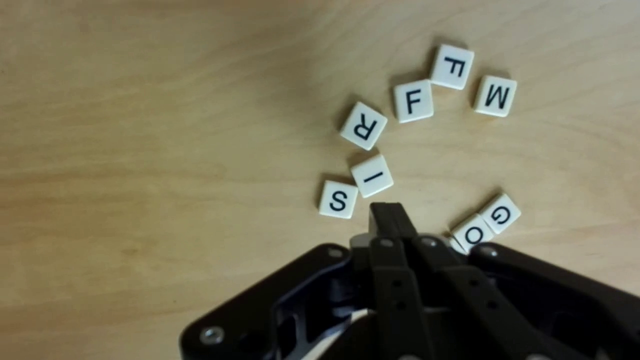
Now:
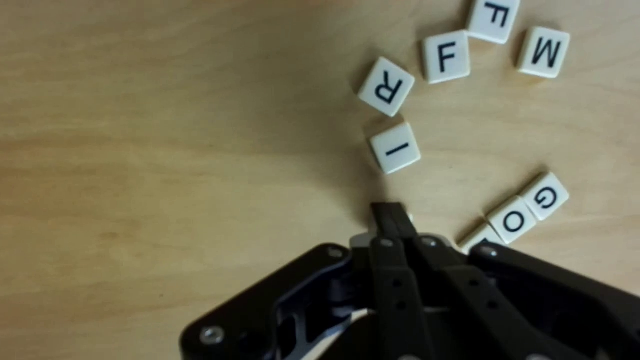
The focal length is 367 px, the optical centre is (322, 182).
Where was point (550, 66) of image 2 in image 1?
[500, 107]
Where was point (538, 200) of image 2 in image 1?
[494, 217]
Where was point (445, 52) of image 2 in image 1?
[412, 97]
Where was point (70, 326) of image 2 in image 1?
[96, 328]
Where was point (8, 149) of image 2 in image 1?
[46, 181]
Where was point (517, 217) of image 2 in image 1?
[476, 231]
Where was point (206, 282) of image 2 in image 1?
[212, 289]
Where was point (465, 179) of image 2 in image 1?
[432, 200]
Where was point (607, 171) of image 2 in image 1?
[553, 192]
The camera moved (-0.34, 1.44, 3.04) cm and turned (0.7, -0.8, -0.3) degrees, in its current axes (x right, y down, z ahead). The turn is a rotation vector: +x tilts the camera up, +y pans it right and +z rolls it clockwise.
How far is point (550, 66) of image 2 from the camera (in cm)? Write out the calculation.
Same point in image 1: (500, 107)
Lens distortion: small
Without the rotation = (500, 107) rotated by (-0.7, 0.8, 0.3) degrees = (506, 112)
Disparity in y = 112 - 66 = 46 px
Pixels from centre = 112 - 182 = -70 px
Depth = (focal length × move down - pixels from centre × move ahead) / disparity = (367 × 1.44 - (-70) × 3.04) / 46 = (528.48 - (-212.8)) / 46 = 741.28 / 46 = 16.1 cm
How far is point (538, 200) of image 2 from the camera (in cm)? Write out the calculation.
Same point in image 1: (494, 217)
Lens distortion: small
Without the rotation = (494, 217) rotated by (-0.7, 0.8, 0.3) degrees = (500, 223)
Disparity in x = 500 - 538 = -38 px
Pixels from centre = 500 - 322 = 178 px
Depth = (focal length × move right - pixels from centre × move ahead) / disparity = (367 × (-0.34) - 178 × 3.04) / (-38) = (-124.78 - 541.12) / (-38) = -665.9 / (-38) = 17.5 cm
